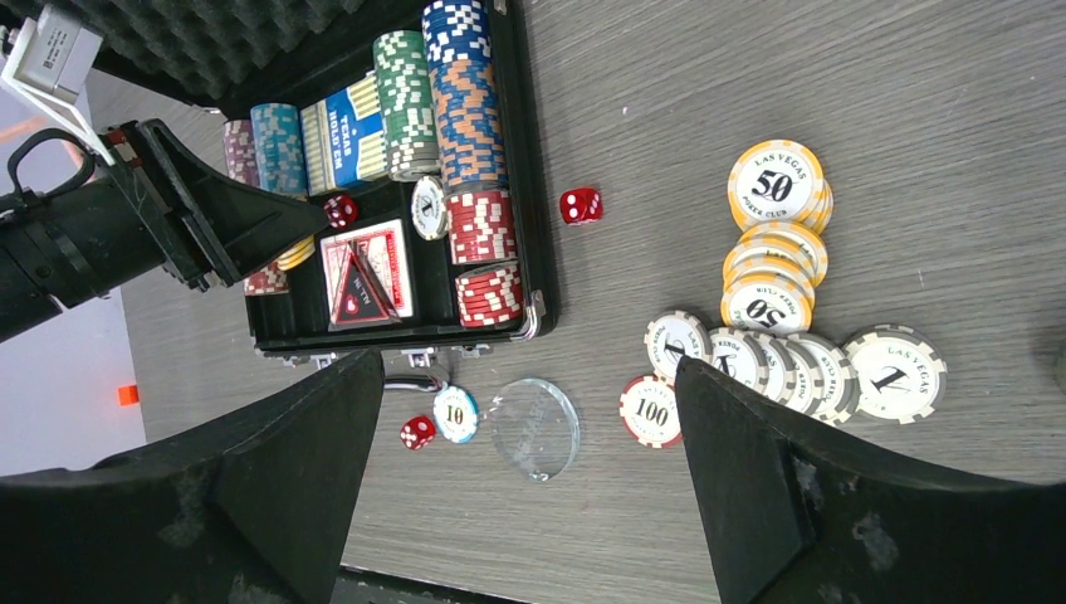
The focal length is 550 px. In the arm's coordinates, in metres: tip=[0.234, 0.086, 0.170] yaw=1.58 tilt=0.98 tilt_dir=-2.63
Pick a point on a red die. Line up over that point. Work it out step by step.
Red die: pixel (420, 430)
Where the gripper would land: (705, 321)
Error right in the image ≈ -0.203 m
Error up in the image ≈ -0.091 m
Image right, in the arm's axes = (cos(yaw), sin(yaw)) = (cos(1.58), sin(1.58)) = (-0.009, 1.000)
Image up, in the arm's axes = (-sin(yaw), cos(yaw)) = (-1.000, -0.009)
Move = error right × image right + error up × image up = -0.203 × (-0.009, 1.000) + (-0.091) × (-1.000, -0.009) = (0.093, -0.202) m
New position = tip + move = (0.234, 0.086) + (0.093, -0.202) = (0.327, -0.116) m
Length of the move = √(0.093² + (-0.202)²) = 0.222 m
Lined up already (within 0.02 m)? 0.222 ≥ 0.02, so no
